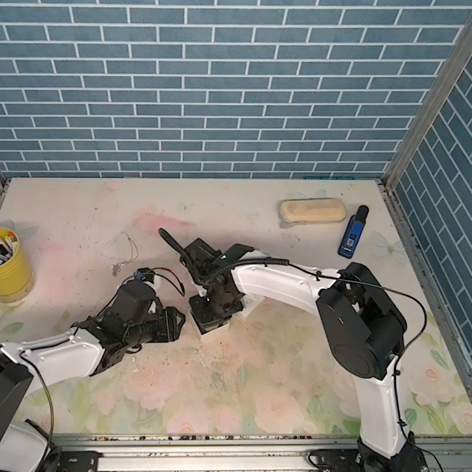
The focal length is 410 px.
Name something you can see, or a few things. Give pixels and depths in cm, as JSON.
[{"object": "silver necklace", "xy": [115, 269], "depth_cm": 103.6}, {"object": "yellow cup", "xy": [11, 280], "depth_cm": 89.5}]
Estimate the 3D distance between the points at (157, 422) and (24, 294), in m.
0.43
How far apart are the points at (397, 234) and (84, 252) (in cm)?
85.7
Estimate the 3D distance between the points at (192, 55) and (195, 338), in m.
0.65
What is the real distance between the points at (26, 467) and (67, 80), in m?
0.82
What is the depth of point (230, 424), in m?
0.81
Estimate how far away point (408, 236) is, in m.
1.18
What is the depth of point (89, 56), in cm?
96.7
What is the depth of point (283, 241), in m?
1.10
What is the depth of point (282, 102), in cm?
106.7
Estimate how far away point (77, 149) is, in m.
1.19
